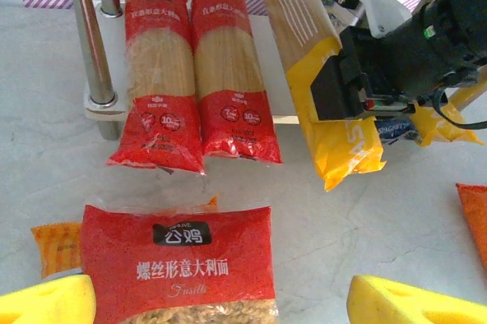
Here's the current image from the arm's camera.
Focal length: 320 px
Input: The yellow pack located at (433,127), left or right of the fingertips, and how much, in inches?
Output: 9.9 in right
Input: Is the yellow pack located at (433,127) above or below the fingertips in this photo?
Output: Above
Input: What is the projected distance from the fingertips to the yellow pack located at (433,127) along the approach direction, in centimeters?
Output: ~29.2 cm
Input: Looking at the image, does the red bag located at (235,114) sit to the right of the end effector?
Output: Yes
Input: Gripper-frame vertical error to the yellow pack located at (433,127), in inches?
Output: 1.8 in down
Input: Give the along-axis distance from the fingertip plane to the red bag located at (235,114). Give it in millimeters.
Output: ~256 mm
